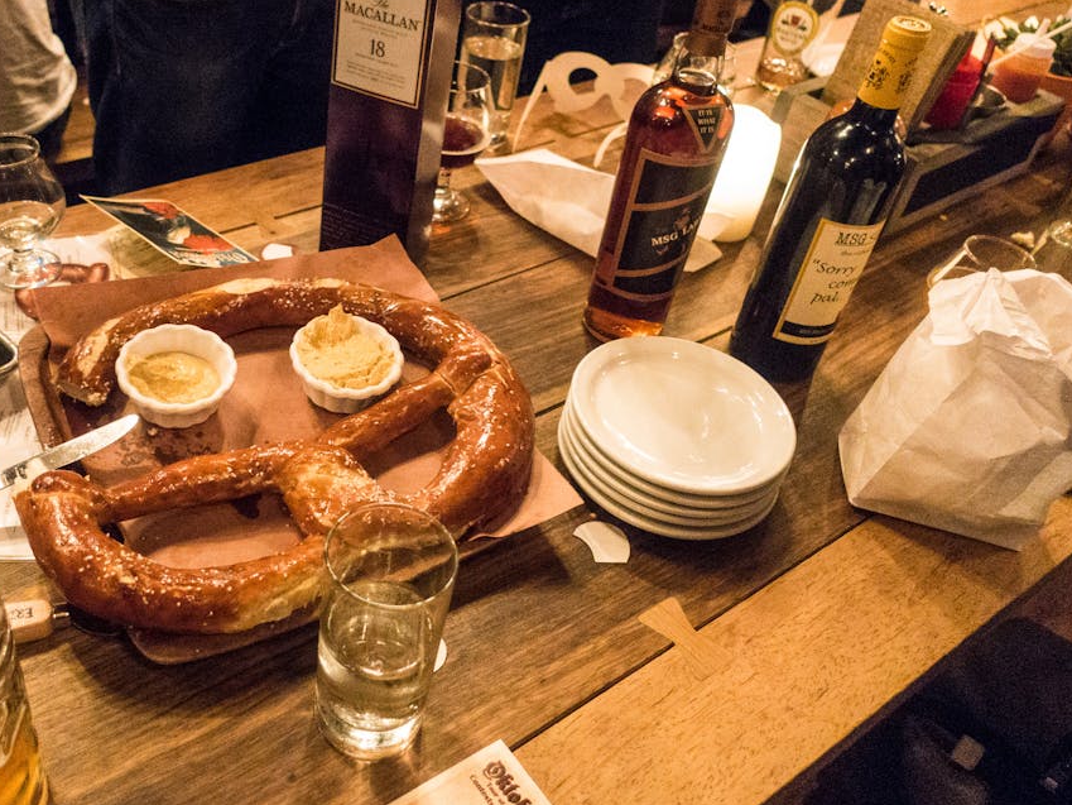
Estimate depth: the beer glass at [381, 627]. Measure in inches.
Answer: 21.6 in
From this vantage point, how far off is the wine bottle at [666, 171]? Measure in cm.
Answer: 71.5 cm
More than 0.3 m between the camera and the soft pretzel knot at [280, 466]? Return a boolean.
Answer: true
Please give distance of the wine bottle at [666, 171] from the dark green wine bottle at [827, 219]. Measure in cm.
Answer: 10.9 cm
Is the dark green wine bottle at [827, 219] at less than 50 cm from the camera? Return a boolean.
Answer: false
